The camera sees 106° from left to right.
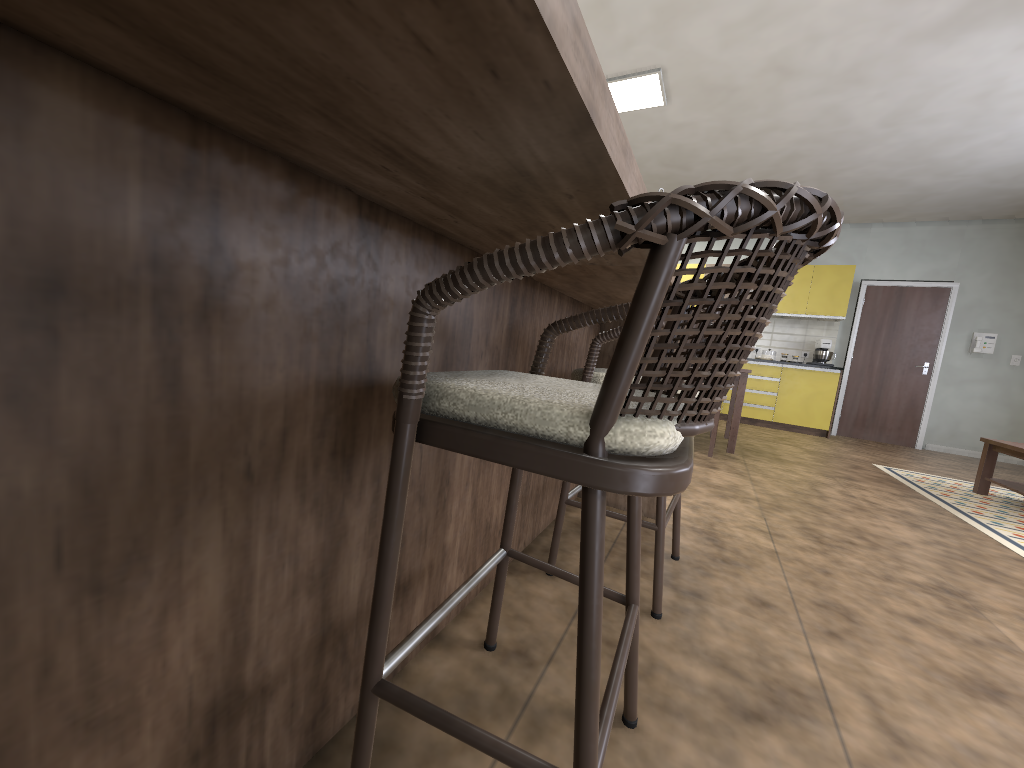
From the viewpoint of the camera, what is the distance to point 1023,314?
4.45m

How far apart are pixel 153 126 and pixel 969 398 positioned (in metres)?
7.31

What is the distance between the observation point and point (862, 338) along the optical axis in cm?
503.2

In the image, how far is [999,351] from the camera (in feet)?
14.93

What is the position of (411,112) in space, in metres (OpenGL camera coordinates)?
(-0.092, 0.247, -0.352)

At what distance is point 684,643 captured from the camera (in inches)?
41.18

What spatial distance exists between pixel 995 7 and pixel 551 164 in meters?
3.51

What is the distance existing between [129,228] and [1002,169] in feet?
19.85

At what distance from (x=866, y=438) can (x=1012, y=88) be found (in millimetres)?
3872

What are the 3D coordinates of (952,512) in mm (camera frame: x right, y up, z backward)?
(2772, -809, -2431)

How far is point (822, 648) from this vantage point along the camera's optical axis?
108.7 centimetres

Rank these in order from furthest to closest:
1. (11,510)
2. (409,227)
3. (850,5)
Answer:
(850,5), (409,227), (11,510)

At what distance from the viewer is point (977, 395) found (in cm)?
464.9

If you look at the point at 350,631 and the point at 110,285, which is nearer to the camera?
the point at 110,285

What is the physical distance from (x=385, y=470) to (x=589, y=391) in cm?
41.1

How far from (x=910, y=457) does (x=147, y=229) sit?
6129 millimetres

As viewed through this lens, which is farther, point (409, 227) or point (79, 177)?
point (409, 227)

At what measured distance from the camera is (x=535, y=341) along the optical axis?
1.25m

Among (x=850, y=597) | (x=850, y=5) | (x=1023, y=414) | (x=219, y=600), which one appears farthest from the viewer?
(x=1023, y=414)

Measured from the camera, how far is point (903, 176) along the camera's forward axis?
382.7 cm

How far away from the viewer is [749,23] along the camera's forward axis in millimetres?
2326

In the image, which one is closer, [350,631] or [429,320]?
[429,320]

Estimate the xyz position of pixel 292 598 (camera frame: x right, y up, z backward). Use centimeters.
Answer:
(-33.6, -32.8, -59.1)
